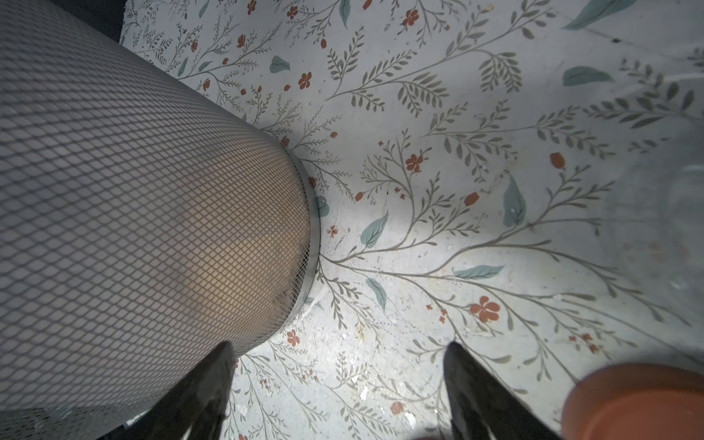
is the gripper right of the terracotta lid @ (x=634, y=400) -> no
